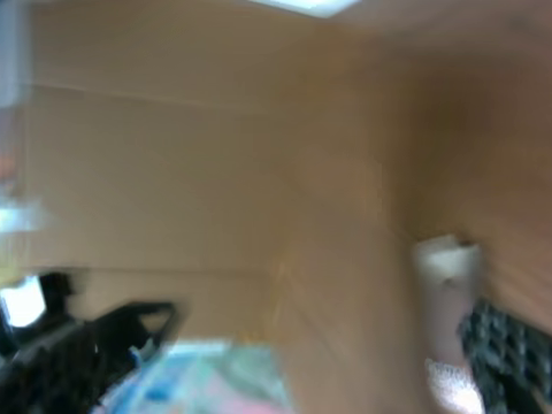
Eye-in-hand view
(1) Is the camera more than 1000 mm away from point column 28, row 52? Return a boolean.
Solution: false
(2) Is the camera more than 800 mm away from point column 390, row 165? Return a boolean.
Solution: false
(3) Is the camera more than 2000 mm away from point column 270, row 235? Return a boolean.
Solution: false
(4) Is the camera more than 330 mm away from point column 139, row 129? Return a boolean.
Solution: true
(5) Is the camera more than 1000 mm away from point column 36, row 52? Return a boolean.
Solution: false
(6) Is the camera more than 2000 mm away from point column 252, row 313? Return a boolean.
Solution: false
